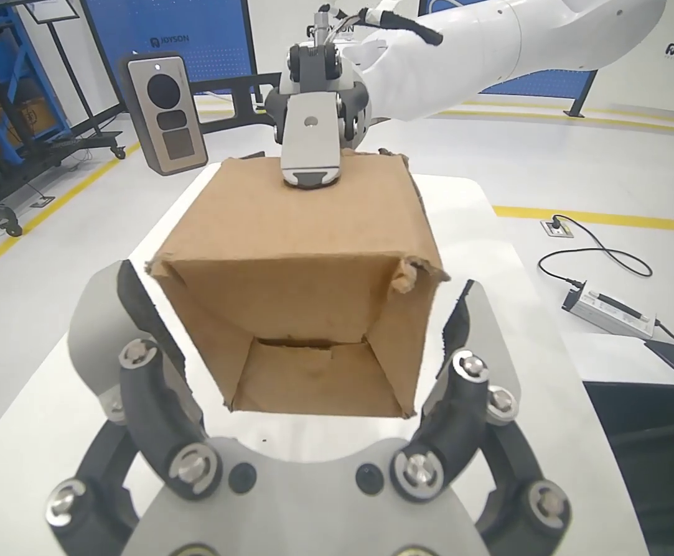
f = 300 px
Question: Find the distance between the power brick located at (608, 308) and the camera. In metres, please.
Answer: Close to 1.068 metres.

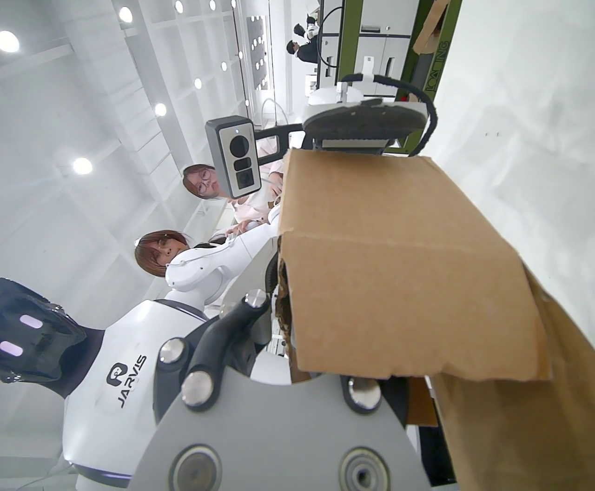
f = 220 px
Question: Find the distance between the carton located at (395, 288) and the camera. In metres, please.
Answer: Close to 0.063 metres.

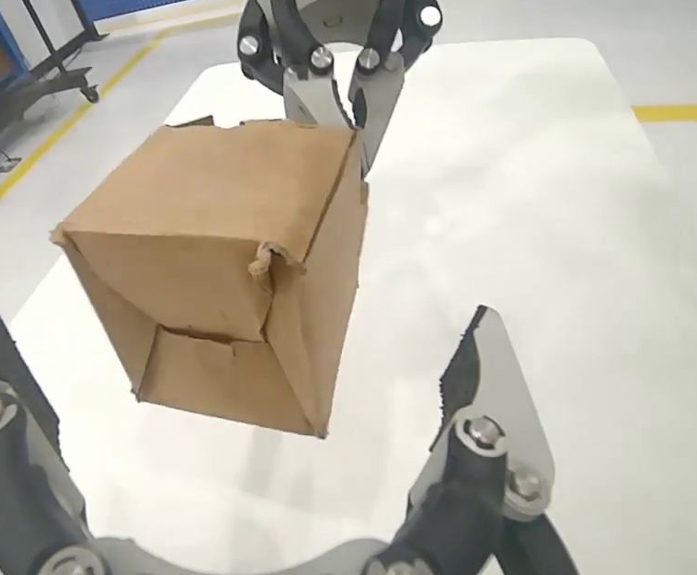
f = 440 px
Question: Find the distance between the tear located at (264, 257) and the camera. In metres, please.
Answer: Close to 0.108 metres.

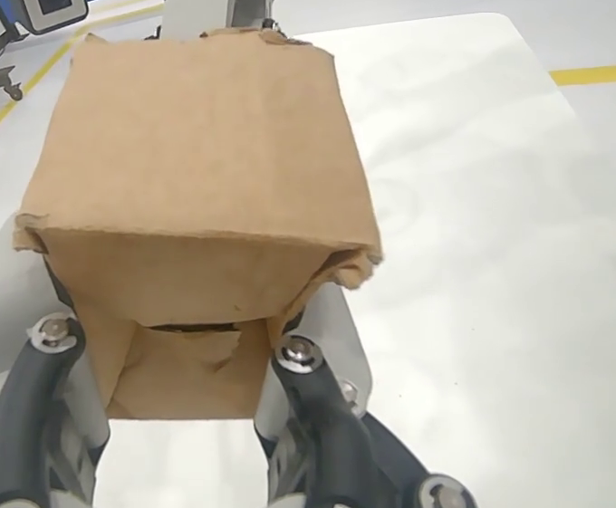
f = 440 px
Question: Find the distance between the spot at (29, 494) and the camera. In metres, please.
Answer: Close to 0.055 metres.

